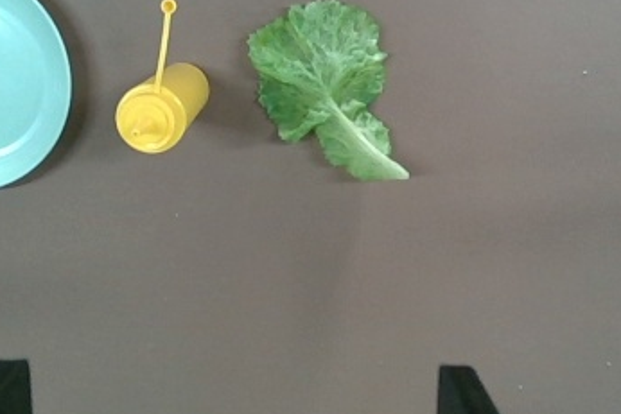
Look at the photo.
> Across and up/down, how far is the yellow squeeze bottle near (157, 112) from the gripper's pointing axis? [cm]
Left: 7 cm, up: 4 cm.
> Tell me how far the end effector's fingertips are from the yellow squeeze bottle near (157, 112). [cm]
31 cm.
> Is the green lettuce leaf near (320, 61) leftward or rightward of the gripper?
Right.
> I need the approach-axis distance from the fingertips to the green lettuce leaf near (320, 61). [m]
0.43 m.
